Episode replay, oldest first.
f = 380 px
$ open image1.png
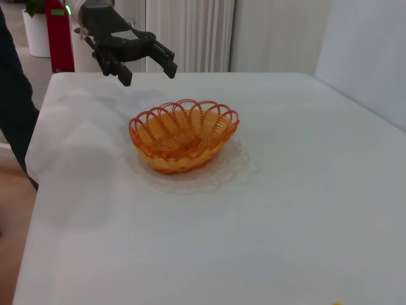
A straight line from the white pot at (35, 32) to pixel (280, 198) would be 3.39 m long.
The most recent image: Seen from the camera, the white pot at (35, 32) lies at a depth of 3.28 m.
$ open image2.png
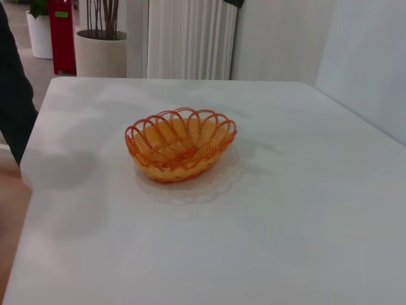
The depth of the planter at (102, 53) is 2.17 m.
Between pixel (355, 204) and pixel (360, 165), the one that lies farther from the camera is pixel (360, 165).
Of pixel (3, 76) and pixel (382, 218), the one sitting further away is pixel (3, 76).
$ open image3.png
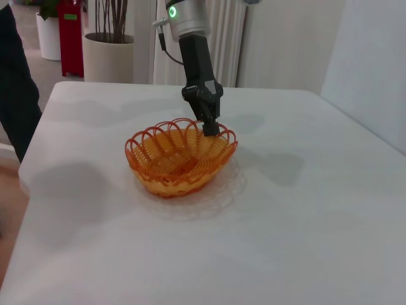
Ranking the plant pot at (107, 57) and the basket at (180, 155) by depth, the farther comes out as the plant pot.
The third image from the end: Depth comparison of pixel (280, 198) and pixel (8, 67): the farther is pixel (8, 67).
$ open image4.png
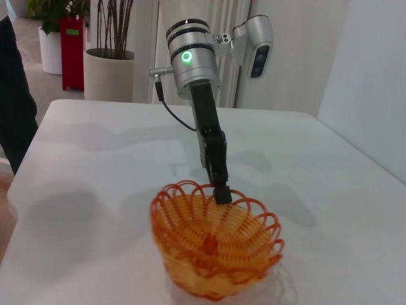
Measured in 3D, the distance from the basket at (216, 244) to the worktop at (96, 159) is 0.28 m.
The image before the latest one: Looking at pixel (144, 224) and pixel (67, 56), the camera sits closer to pixel (144, 224).
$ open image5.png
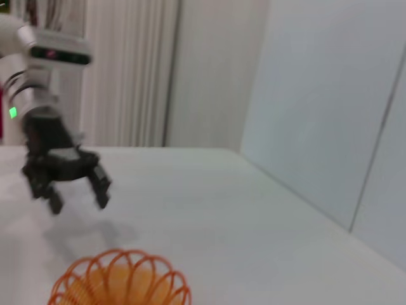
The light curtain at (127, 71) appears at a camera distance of 1.78 m.
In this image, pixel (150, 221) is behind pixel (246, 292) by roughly 0.13 m.
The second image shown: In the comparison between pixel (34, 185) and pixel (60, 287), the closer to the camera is pixel (60, 287).
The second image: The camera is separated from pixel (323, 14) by 1.11 m.
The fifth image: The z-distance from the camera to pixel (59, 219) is 0.55 m.
